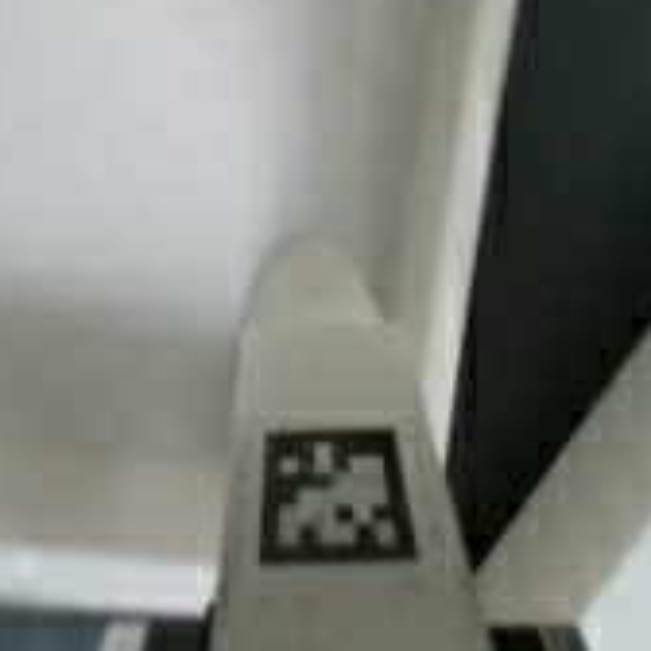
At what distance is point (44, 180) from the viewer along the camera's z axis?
0.431 feet

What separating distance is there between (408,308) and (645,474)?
59mm

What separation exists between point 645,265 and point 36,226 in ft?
0.477

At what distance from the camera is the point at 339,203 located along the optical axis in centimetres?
14.3

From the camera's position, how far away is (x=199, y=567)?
154 mm

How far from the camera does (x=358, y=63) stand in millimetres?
136

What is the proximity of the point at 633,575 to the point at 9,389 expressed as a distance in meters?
0.146

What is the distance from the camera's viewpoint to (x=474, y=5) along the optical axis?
5.44 inches

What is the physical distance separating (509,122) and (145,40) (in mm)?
83

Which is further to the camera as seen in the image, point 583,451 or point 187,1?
point 583,451

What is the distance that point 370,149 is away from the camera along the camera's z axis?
0.462 feet

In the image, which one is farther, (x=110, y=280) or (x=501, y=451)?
(x=501, y=451)

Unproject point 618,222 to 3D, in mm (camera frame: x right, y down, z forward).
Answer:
(71, -14, 154)

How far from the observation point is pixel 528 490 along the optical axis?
16.6cm

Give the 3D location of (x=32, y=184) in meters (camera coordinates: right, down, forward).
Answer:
(-0.064, -0.017, 0.131)

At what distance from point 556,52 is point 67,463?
127mm

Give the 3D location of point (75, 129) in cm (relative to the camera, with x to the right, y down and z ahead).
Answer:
(-5.4, -2.4, 13.0)

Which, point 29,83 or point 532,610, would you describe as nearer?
point 29,83

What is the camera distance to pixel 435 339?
153mm

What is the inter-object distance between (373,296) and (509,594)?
0.185ft

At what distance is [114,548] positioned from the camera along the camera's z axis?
149mm
